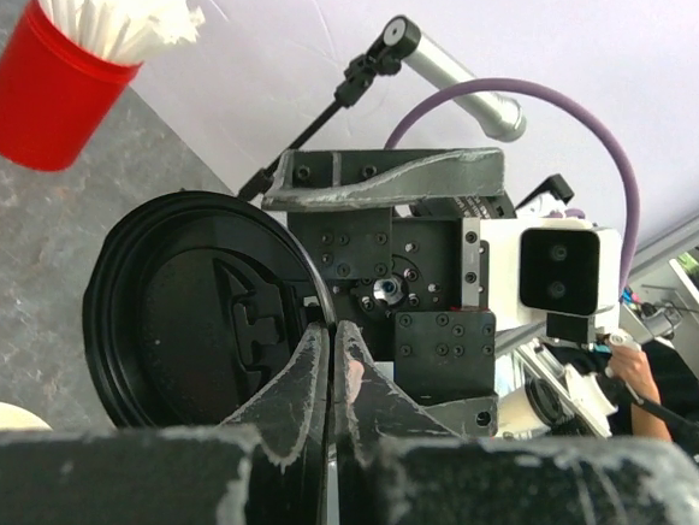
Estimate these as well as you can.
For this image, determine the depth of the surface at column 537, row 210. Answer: 49.8 cm from the camera.
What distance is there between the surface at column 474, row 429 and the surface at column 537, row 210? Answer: roughly 30.7 cm
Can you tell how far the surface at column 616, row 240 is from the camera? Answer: Estimated at 24.8 cm.
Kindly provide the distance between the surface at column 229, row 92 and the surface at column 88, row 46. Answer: The distance is about 31.8 cm.
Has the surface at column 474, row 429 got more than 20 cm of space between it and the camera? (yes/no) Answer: yes
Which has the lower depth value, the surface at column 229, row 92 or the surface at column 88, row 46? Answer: Should be the surface at column 88, row 46.
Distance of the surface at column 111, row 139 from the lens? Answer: Approximately 65.8 cm.
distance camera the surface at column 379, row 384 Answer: It's roughly 9.7 cm from the lens.
